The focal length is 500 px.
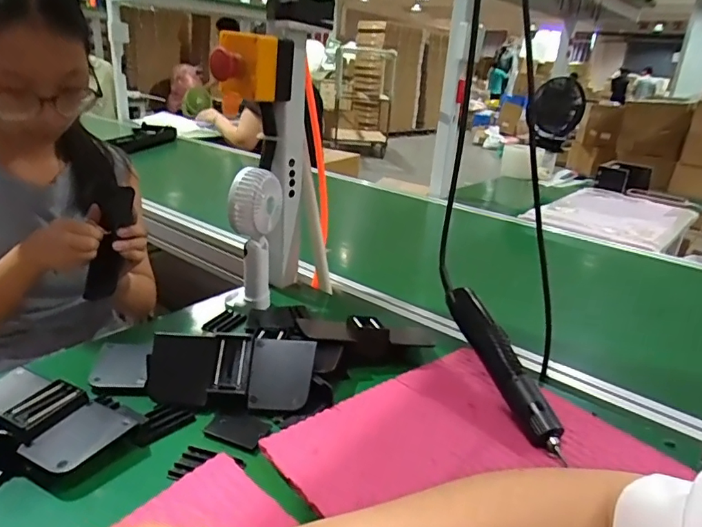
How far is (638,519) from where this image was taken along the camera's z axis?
0.29 m

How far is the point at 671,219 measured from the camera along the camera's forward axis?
4.188 ft

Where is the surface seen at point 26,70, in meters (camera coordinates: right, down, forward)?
(-0.413, -0.246, 0.640)

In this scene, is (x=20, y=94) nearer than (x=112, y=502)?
No

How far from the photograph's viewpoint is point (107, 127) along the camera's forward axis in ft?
7.46

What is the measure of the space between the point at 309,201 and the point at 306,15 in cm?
25.2

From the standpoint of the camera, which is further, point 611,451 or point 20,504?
point 611,451

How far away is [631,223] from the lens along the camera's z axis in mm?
1223

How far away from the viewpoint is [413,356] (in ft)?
1.96

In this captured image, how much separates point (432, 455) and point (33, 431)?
13.53 inches

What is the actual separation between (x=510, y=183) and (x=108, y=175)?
1225 millimetres

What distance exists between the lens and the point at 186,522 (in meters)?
0.37

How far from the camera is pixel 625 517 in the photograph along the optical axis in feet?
0.97

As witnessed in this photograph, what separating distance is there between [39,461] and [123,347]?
0.18 meters

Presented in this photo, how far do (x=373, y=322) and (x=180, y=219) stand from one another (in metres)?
0.60

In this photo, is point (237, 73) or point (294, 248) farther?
point (294, 248)

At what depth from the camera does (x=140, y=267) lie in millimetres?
900

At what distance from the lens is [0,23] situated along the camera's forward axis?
58.9 centimetres

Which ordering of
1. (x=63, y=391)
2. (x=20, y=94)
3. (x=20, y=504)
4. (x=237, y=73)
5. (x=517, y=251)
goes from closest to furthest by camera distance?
(x=20, y=504), (x=63, y=391), (x=237, y=73), (x=20, y=94), (x=517, y=251)

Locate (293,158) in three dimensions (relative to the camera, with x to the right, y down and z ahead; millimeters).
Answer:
(-81, -148, 711)

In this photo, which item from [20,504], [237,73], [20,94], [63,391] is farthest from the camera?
[20,94]

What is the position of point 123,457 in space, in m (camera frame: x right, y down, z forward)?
(-0.196, 0.167, 0.434)
